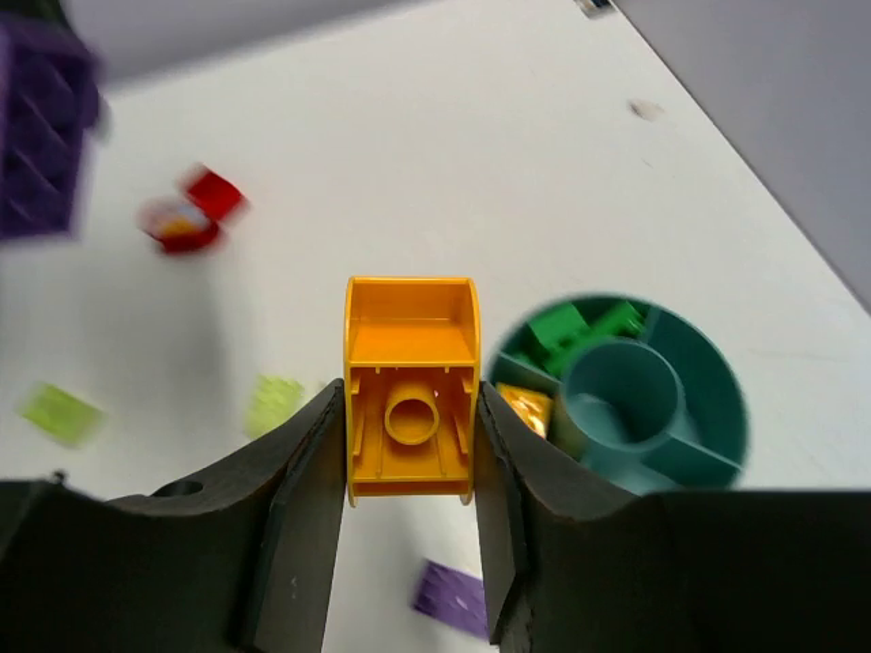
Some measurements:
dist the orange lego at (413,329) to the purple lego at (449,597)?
0.257 meters
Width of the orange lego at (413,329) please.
0.031 meters
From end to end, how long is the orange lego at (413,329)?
0.054 meters
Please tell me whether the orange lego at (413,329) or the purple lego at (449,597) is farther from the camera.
the purple lego
